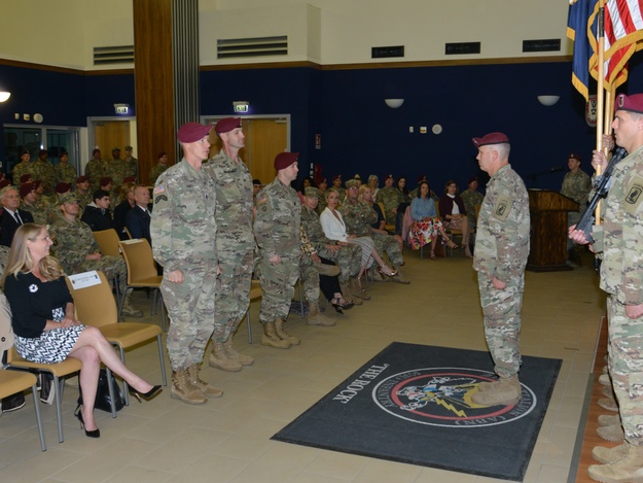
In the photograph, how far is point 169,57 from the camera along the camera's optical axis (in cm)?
1002

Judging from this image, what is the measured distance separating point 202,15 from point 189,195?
36.5 feet

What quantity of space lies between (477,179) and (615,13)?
27.8 feet

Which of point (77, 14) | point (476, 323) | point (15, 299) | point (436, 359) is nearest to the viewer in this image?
point (15, 299)

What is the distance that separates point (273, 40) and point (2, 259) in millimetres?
9934

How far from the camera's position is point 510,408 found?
4381mm

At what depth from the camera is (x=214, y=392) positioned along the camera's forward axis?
15.6ft

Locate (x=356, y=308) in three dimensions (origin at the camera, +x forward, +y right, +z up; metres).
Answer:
(7.41, 0.39, -0.74)

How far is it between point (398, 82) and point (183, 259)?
9.81 metres

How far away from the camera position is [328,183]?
13.6 metres

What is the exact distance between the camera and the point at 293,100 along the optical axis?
1383 cm

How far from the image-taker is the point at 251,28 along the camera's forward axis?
46.0 ft

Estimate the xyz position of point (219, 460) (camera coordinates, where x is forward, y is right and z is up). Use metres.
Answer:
(3.78, -0.56, -1.22)

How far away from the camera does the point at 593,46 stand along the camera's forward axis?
170 inches

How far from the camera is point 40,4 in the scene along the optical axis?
16.0 meters

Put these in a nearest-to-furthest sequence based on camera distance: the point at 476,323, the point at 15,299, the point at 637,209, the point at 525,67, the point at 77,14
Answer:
the point at 637,209
the point at 15,299
the point at 476,323
the point at 525,67
the point at 77,14

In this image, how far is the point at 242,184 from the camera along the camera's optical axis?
5.26m

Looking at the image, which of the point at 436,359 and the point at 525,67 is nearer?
the point at 436,359

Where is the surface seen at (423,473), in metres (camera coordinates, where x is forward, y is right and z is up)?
(3.57, 0.55, -1.24)

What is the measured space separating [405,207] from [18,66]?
350 inches

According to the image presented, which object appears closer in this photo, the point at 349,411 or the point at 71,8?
the point at 349,411

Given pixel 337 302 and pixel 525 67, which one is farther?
pixel 525 67

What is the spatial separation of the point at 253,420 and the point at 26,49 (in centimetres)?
1487
